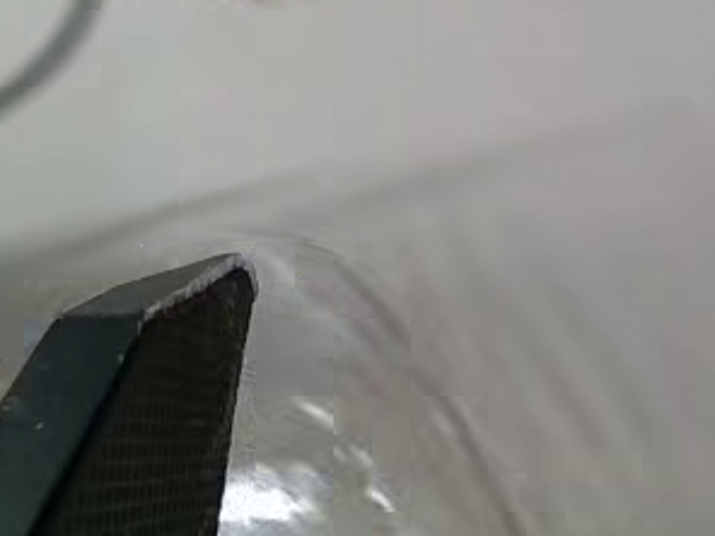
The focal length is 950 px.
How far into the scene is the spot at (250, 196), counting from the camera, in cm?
37.5 cm

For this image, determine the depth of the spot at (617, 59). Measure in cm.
38.5 cm

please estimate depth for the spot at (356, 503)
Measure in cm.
29.3 cm

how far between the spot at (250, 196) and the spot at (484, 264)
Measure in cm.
9.9 cm

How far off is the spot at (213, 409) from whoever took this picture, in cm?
9.1 cm

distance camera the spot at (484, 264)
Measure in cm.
33.5 cm

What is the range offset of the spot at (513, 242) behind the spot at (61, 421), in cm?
27.0 cm

